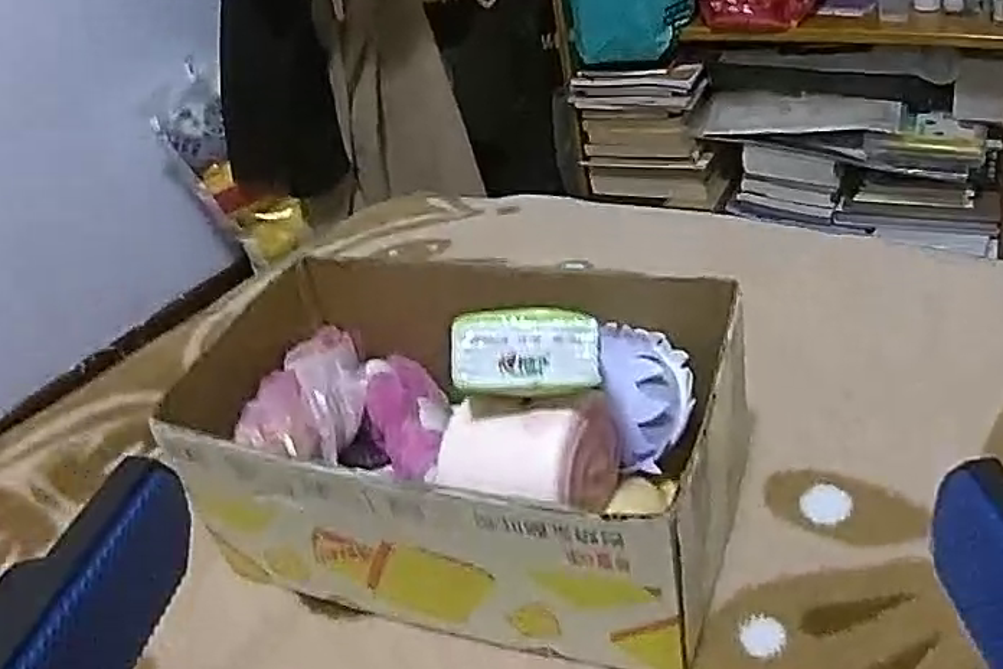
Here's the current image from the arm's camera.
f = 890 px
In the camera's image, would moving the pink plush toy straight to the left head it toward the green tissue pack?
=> No
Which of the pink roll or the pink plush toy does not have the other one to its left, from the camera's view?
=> The pink plush toy
